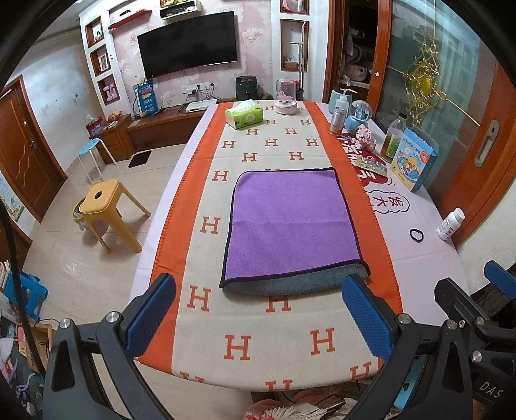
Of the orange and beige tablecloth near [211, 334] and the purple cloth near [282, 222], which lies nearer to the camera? The orange and beige tablecloth is in front.
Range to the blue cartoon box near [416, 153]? Looks like 43.8 centimetres.
